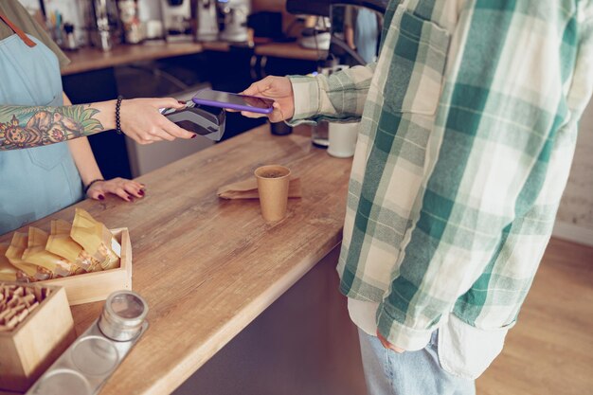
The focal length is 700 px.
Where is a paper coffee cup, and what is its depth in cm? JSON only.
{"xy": [273, 190], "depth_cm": 136.7}
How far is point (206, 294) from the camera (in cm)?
118.6
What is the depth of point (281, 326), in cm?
141.1
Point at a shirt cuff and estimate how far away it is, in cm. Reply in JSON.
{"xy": [402, 332], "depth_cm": 113.2}
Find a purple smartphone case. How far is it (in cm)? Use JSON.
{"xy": [232, 105], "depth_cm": 134.4}
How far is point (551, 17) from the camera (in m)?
0.95
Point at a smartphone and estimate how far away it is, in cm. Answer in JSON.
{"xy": [234, 101], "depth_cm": 135.7}
